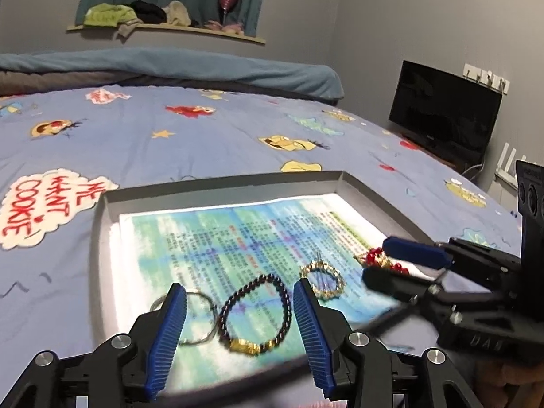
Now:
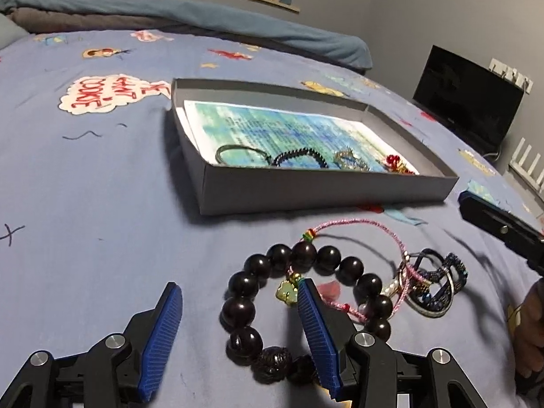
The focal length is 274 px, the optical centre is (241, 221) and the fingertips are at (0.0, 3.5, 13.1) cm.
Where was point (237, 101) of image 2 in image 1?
[182, 204]
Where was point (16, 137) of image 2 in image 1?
out of view
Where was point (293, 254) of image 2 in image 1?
out of view
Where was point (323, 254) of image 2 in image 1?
out of view
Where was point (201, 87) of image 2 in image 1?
[137, 196]
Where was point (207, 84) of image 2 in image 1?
[142, 191]
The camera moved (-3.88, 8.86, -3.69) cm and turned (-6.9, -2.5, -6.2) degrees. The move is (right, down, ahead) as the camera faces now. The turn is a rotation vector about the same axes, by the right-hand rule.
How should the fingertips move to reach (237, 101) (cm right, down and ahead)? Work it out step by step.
Same point in image 1: (182, 204)
Lens distortion: too large to triangulate
Depth ≈ 30.4 cm
Right of the camera ≈ -0.5 cm
Down from the camera ≈ -14.2 cm
From the fingertips = (right, down, depth) - fingertips = (-0.5, -14.2, 30.4) - (0.0, 3.5, 13.1) = (-0.5, -17.7, 17.3) cm
Between the fingers? no
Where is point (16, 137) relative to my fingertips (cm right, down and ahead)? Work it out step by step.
Same point in image 1: out of view, so can't triangulate
Depth ≈ 17.5 cm
Right of the camera ≈ -20.3 cm
Down from the camera ≈ -7.6 cm
From the fingertips = (right, down, depth) - fingertips = (-20.3, -7.6, 17.5) - (0.0, 3.5, 13.1) = (-20.3, -11.1, 4.4) cm
Between the fingers? no
